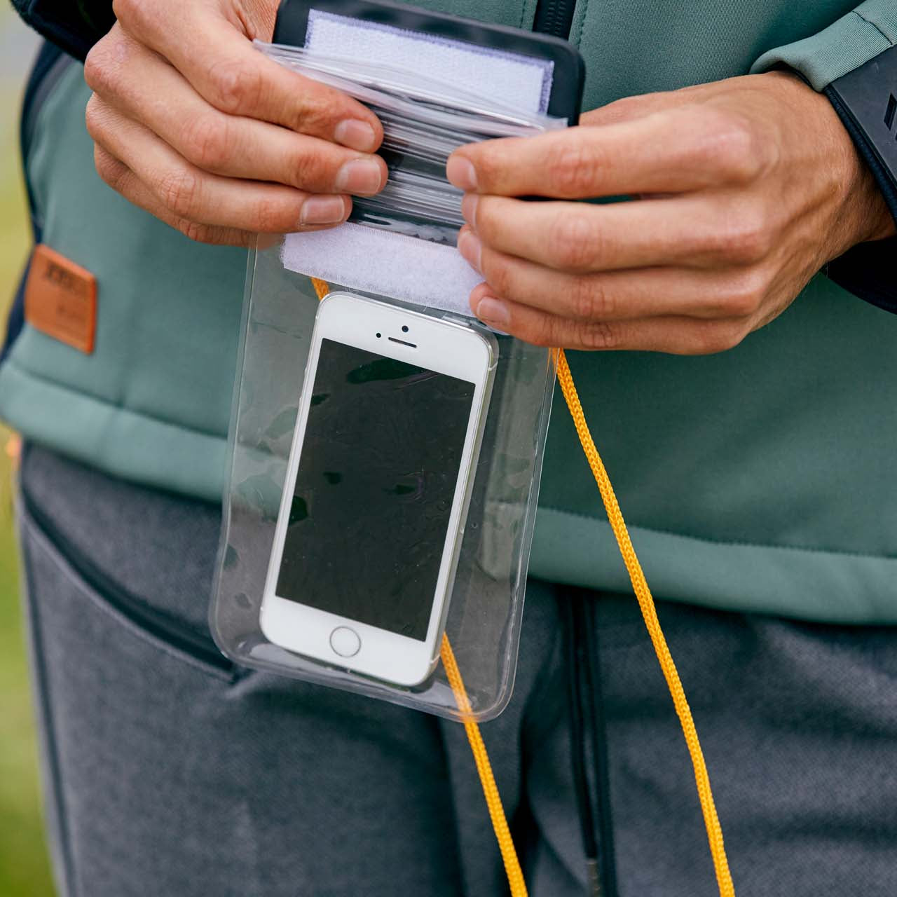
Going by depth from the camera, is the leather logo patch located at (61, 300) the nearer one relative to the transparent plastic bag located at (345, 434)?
no
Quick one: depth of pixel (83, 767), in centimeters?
Approximately 57.3 centimeters.
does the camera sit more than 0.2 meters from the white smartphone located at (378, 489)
yes
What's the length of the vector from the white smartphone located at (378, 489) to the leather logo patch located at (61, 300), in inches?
About 6.9 inches.
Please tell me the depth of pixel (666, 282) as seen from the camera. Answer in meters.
I'd estimate 0.404 meters.
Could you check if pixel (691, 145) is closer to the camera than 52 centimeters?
yes
